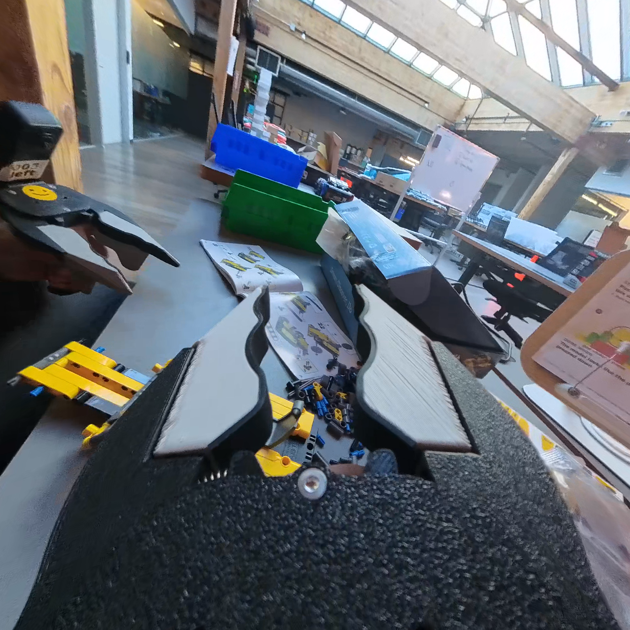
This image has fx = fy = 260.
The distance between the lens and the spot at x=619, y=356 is 336 millimeters.
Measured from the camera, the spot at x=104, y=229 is 311 millimeters away.
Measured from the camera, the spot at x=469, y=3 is 4719 millimeters away.
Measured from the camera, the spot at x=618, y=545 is 244 millimeters away.
